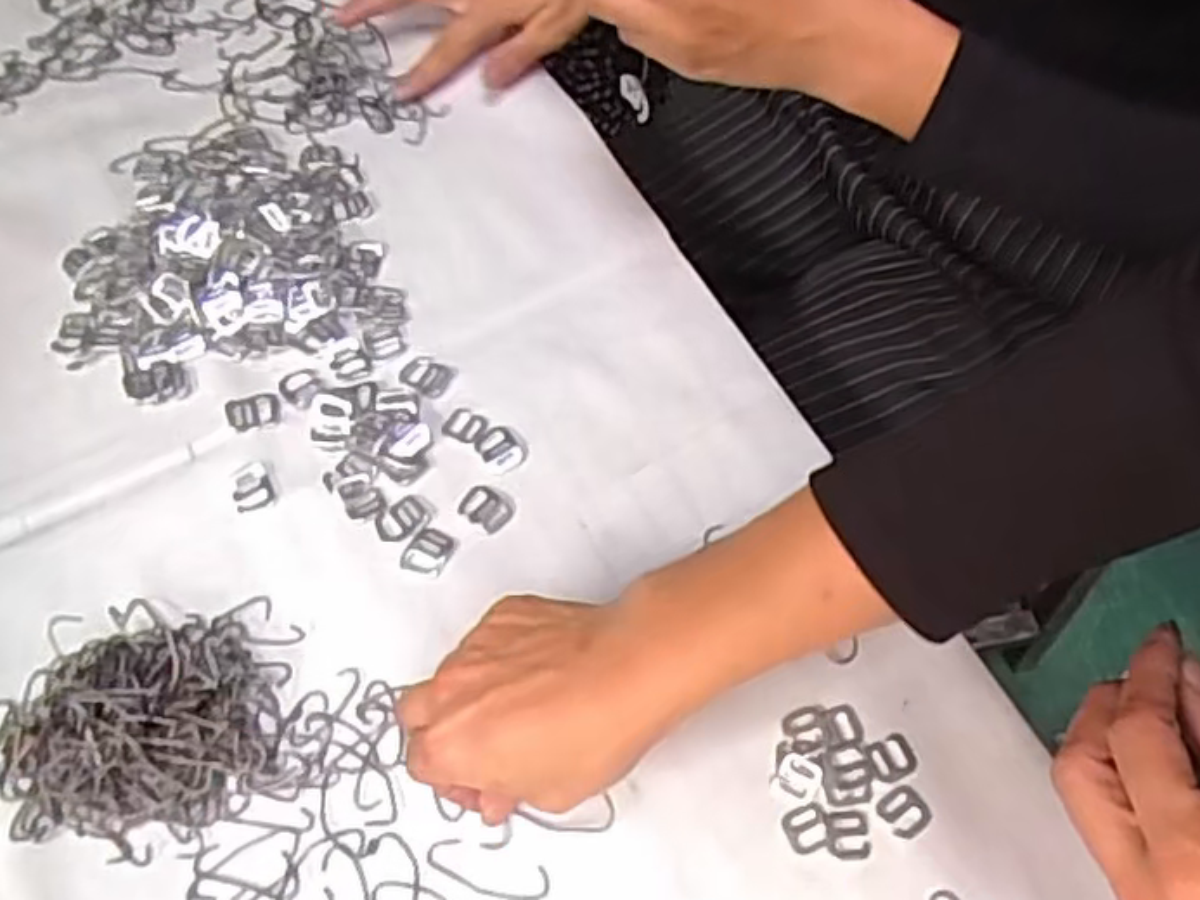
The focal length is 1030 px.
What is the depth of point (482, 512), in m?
0.48
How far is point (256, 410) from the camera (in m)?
0.50
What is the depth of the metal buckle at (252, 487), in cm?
48.1
